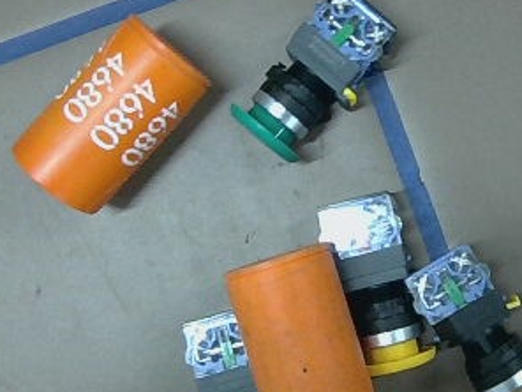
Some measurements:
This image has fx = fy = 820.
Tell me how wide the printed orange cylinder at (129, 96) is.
0.045 m.
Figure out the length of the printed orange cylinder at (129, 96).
0.079 m.
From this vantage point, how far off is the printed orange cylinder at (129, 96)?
0.343 m.
